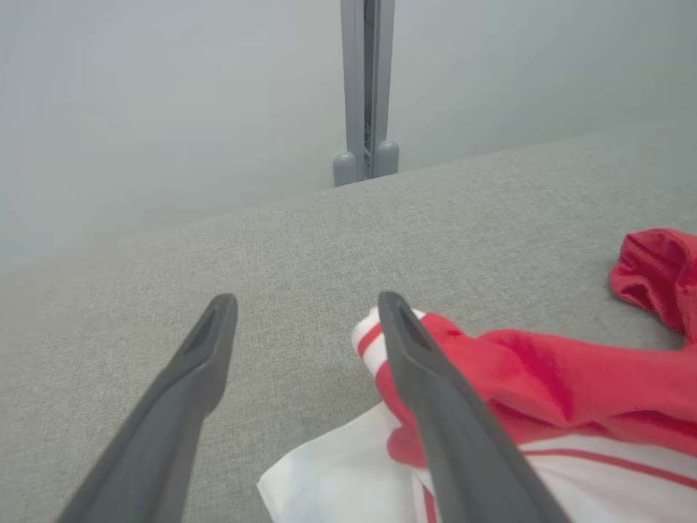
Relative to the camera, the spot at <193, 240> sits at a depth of 30.1 cm.
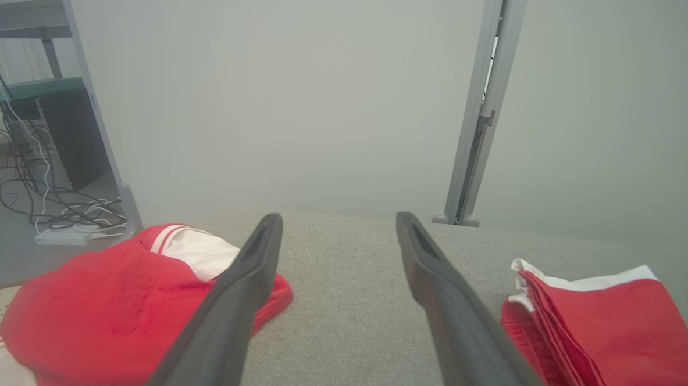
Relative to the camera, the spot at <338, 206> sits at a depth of 78.0 cm.
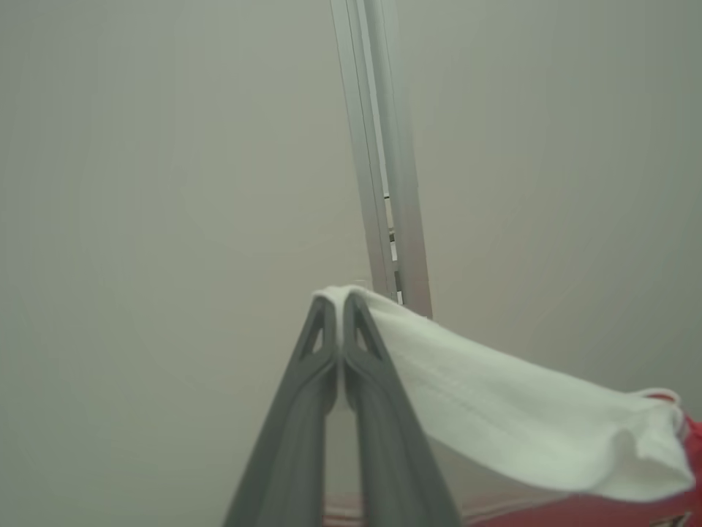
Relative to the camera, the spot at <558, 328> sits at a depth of 49.8 cm.
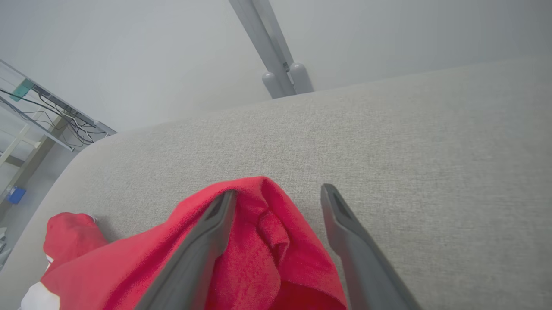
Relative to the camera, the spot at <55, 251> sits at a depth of 22.6 cm.
